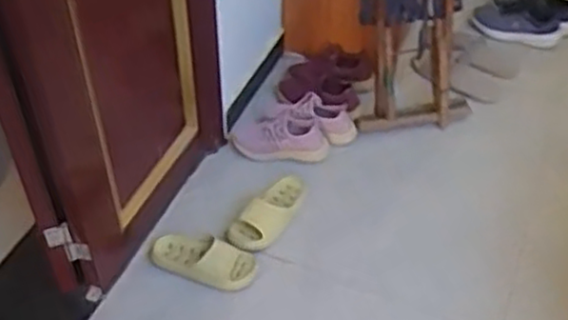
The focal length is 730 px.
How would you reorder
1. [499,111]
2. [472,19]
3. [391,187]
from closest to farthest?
[391,187], [499,111], [472,19]

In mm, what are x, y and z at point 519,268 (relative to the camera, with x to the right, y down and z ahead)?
(525, 241, 1621)

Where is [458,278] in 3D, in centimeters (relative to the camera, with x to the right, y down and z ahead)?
(38.6, 26.3, 161.2)

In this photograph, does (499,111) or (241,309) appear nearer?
(241,309)

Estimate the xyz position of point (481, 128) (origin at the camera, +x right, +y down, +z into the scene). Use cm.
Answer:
(53.4, -8.6, 195.0)

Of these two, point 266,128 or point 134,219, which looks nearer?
point 134,219

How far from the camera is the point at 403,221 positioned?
5.600ft

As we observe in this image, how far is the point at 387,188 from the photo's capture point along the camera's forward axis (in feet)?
5.848

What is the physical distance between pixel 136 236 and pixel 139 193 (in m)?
0.113

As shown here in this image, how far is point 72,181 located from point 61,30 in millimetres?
373

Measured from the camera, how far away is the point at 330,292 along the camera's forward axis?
158.7 centimetres

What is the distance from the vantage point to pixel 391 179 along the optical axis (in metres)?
1.802

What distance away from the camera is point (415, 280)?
5.294 ft

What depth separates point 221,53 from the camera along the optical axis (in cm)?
181.7

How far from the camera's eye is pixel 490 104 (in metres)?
2.031

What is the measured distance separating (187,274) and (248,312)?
0.160m

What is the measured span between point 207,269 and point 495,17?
133.5cm

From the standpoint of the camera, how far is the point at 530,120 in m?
1.975

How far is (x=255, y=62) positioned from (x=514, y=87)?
2.503 ft

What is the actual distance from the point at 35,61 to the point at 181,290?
57.6 centimetres

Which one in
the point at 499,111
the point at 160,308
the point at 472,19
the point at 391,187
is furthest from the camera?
the point at 472,19

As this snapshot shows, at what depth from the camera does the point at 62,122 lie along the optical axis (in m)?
1.621

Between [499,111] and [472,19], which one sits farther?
[472,19]
